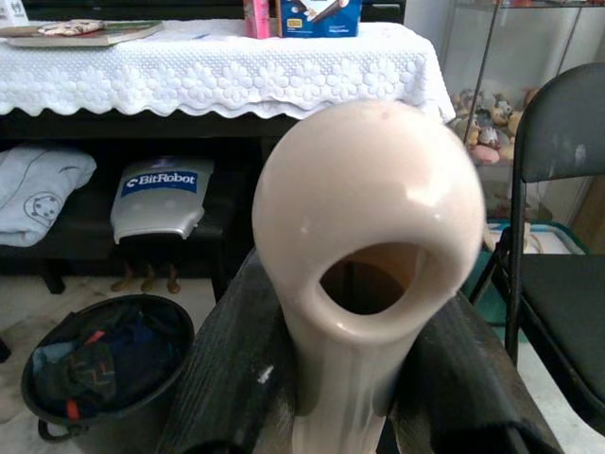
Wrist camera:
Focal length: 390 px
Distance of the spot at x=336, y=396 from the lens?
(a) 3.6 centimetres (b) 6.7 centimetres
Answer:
(b)
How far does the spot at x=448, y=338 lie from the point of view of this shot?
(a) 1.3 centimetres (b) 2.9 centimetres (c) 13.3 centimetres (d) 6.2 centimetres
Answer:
(d)
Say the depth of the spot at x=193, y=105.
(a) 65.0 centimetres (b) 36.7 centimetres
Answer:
(a)
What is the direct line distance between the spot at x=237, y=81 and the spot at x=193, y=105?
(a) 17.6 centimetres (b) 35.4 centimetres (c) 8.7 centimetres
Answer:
(c)
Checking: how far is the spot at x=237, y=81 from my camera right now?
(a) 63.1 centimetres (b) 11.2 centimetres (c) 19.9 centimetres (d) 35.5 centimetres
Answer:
(a)
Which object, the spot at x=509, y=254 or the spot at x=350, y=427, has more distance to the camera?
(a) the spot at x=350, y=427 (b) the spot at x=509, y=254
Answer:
(b)
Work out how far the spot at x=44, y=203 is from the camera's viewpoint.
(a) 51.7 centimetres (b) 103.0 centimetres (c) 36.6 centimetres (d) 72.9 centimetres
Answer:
(d)
